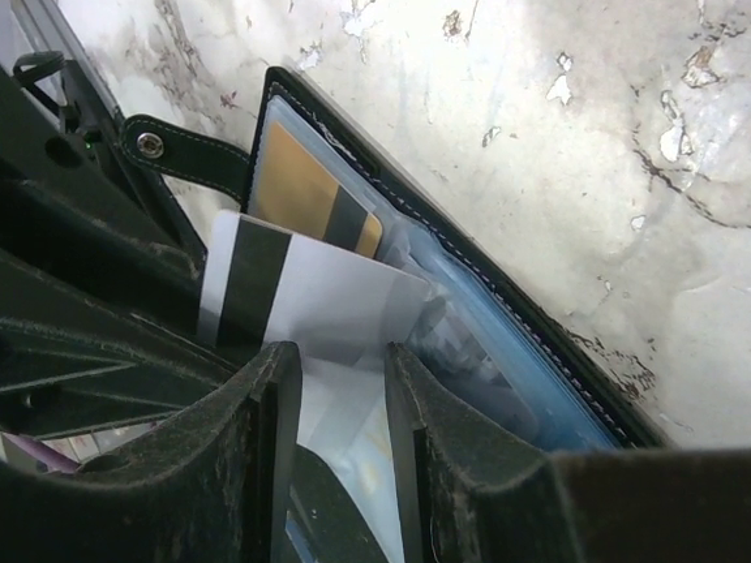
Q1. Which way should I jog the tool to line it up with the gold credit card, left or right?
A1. left

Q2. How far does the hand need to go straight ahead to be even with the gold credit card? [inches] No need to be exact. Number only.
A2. 2

